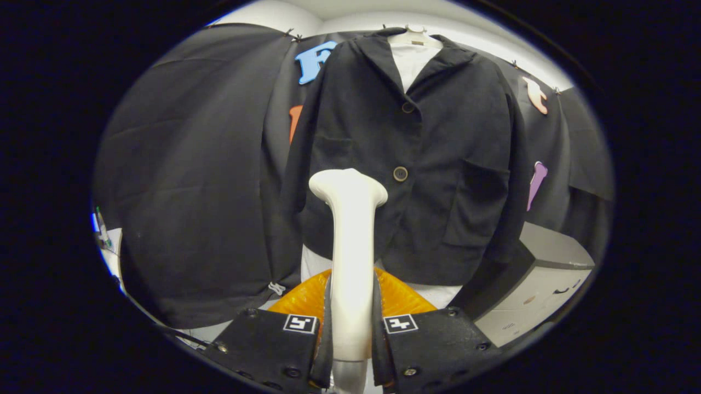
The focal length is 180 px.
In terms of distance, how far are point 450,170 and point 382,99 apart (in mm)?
175

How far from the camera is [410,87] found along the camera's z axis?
0.239m

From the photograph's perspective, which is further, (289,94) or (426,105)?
(289,94)

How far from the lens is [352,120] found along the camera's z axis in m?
0.276

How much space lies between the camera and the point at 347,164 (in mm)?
288

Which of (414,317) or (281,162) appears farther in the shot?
(281,162)

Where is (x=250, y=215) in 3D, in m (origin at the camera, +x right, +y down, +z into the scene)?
(-0.500, 0.087, 0.727)

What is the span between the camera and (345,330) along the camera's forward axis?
0.074m

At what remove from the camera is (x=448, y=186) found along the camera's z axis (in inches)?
9.73

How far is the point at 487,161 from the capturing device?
22.2 cm

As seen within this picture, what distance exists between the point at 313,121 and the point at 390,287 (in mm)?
347

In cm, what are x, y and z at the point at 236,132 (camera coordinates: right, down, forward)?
(-52.2, -34.0, 58.9)

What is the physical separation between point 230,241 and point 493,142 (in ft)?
3.149

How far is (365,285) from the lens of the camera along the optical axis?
0.102 m

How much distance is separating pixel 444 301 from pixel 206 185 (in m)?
0.866

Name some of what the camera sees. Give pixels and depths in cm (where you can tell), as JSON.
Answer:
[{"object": "white shirt", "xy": [412, 62]}, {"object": "hanger", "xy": [414, 33]}, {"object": "jacket", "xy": [426, 163], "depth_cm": 25.3}, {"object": "steamer", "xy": [351, 241], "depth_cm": 12.5}, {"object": "grey box", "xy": [539, 284]}]

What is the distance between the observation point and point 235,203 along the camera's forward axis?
65.4 centimetres

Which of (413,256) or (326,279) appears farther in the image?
(413,256)
